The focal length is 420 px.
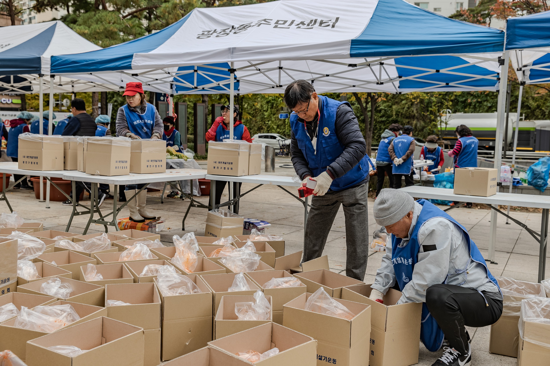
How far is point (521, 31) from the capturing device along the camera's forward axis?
388 centimetres

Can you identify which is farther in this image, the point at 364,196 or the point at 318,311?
the point at 364,196

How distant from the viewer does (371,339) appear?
7.85 feet

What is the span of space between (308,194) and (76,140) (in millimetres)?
3336

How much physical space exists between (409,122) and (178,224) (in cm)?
2551

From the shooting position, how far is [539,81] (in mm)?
6512

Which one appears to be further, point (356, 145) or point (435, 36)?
point (435, 36)

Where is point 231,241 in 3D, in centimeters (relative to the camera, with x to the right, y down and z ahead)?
(-37, 51, 360)

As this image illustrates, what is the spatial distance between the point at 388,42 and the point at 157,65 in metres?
2.94

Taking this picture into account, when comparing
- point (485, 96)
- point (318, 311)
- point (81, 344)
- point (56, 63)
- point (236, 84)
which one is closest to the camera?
point (81, 344)

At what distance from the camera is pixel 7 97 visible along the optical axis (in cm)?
2609

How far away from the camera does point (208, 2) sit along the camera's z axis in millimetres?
17875

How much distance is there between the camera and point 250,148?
17.2ft

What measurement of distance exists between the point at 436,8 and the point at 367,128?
37013mm

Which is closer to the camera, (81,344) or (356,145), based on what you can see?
(81,344)

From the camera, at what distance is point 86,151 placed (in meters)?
4.64

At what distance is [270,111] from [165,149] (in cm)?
2831

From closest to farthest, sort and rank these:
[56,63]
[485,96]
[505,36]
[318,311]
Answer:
[318,311] < [505,36] < [56,63] < [485,96]

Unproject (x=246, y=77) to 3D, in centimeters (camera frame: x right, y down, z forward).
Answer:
(-58, -212, 841)

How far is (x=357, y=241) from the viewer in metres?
3.39

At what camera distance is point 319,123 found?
3273 millimetres

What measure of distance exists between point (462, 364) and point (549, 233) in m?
5.26

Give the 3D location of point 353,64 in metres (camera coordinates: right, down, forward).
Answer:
(0.92, -1.40, 4.95)
